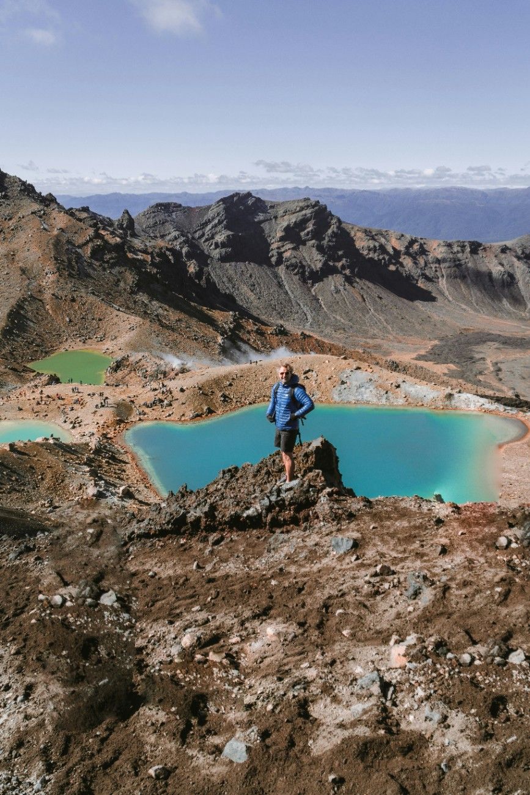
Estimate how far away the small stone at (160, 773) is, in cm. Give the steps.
Opposite edges: (148, 772), (169, 772)
Actual span ~ 25.9 cm
Span in pixels = 169 - 148 = 21 px
Focal length ~ 500 px
Distance = focal length * actual span / span in pixels = 500 * 25.9 / 21 = 616.7 cm
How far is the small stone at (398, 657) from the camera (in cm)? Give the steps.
Opposite edges: (400, 643), (400, 668)
Actual span ~ 35.9 cm
Span in pixels = 668 - 643 = 25 px
Distance = focal length * actual span / span in pixels = 500 * 35.9 / 25 = 718.0 cm
